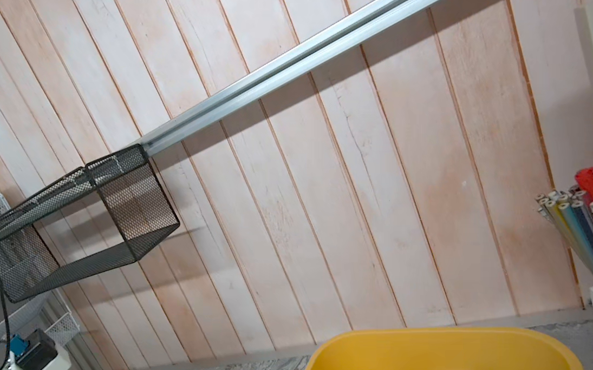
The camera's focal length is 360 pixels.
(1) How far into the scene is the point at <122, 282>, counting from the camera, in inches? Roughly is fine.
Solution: 29 inches.
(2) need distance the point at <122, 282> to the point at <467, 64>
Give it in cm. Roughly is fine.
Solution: 71 centimeters.
